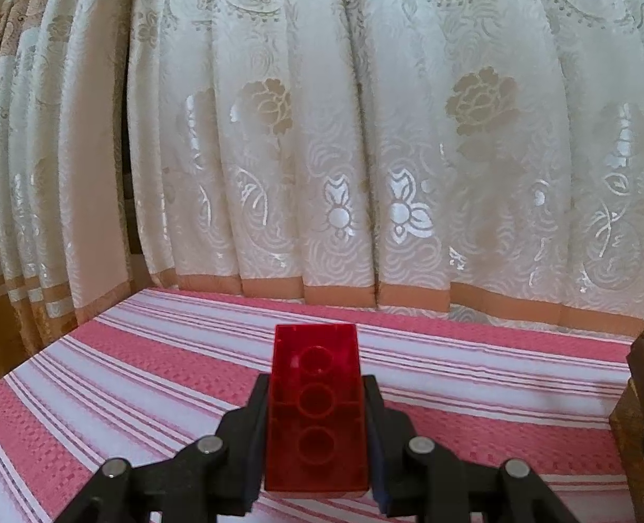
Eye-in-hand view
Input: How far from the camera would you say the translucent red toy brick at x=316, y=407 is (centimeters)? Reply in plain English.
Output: It's about 9.6 cm away.
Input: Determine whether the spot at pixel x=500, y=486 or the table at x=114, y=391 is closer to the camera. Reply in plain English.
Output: The spot at pixel x=500, y=486, it seems.
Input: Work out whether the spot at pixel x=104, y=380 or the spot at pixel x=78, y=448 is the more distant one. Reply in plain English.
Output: The spot at pixel x=104, y=380 is further away.
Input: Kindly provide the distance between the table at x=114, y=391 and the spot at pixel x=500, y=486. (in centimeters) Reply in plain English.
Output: It's about 31.1 cm.
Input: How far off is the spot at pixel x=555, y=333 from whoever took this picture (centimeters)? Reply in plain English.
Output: Roughly 32.5 cm from the viewpoint.
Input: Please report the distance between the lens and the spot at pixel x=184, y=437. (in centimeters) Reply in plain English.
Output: It's 19.6 cm away.
